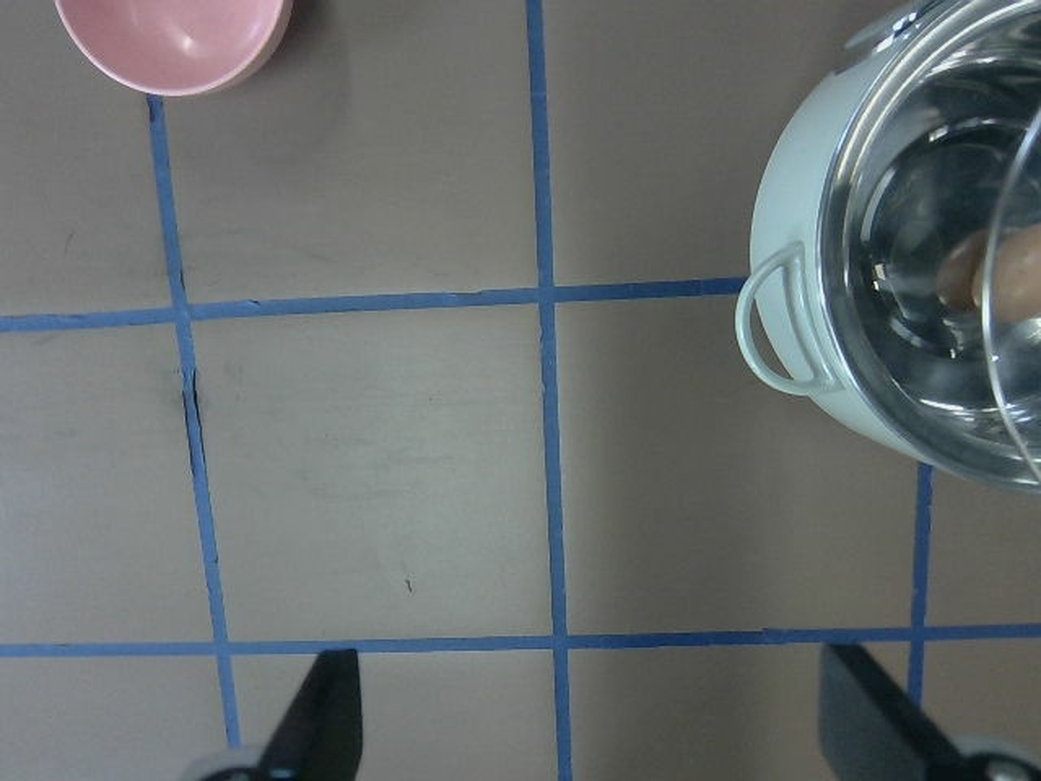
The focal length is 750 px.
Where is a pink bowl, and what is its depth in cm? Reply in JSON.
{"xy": [165, 47], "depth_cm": 45.9}
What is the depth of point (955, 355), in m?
0.417
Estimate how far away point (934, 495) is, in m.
0.491
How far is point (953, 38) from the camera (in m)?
0.334
